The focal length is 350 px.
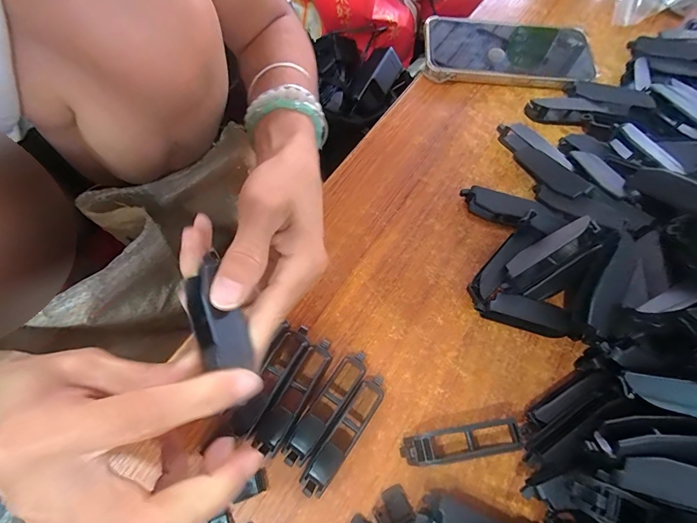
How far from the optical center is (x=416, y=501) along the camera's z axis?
0.21 m

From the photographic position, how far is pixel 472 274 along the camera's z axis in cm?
27.0

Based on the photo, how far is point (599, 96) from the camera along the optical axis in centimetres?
32.5

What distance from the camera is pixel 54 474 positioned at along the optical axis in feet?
0.41

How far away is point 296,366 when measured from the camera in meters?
0.23

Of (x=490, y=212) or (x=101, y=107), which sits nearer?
(x=101, y=107)

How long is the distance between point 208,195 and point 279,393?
310 millimetres

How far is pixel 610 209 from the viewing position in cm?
25.5

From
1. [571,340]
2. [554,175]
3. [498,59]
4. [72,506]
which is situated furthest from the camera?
[498,59]

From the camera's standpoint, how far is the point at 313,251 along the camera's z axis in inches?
7.31

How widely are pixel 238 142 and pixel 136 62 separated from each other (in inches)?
6.18

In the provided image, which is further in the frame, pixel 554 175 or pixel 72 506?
pixel 554 175

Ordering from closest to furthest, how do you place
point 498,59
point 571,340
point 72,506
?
point 72,506 → point 571,340 → point 498,59

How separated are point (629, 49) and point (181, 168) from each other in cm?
46.6

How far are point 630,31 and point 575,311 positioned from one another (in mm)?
348

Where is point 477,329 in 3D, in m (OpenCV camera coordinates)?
(0.094, 0.049, 0.255)

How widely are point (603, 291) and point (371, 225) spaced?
16.6 cm

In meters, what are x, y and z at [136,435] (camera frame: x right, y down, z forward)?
(-0.077, 0.063, 0.129)

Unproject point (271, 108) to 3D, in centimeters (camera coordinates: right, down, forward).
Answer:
(-5.6, -11.1, 25.7)

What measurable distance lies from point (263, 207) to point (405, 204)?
15.0 centimetres

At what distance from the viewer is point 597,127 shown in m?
0.31

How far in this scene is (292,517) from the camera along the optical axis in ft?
0.68

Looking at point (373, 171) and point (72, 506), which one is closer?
point (72, 506)
